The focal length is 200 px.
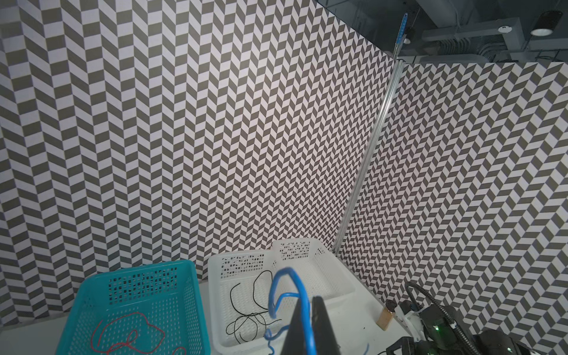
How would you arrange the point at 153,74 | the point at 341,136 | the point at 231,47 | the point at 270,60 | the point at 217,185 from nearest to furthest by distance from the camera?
the point at 153,74, the point at 231,47, the point at 270,60, the point at 217,185, the point at 341,136

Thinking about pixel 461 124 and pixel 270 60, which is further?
pixel 461 124

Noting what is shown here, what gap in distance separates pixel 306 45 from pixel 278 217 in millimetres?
603

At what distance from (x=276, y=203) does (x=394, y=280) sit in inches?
24.48

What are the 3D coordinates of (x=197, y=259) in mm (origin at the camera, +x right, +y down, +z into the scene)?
(-406, 234, 750)

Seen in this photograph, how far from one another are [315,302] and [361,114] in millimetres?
904

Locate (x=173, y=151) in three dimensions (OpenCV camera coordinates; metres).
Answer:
(-0.389, -0.114, 0.587)

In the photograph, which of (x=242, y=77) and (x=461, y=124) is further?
(x=461, y=124)

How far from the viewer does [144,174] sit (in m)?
0.575

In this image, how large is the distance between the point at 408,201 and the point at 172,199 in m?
0.892

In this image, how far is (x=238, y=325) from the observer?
65.1 cm

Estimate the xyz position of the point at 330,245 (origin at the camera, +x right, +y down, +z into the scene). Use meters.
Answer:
(0.144, 0.272, 1.101)

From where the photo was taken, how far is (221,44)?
0.540 metres

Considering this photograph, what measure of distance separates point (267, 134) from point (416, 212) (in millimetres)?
658

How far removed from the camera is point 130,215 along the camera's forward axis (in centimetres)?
59.9

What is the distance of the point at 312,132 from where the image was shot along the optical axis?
0.787 m

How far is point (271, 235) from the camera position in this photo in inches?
34.74

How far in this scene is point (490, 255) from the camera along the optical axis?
63.5 centimetres

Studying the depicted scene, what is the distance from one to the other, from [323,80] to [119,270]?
888mm

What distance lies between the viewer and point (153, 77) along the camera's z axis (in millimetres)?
503

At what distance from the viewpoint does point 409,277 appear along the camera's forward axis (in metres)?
0.857

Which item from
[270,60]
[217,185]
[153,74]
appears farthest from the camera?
[217,185]

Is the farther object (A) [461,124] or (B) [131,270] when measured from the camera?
(A) [461,124]
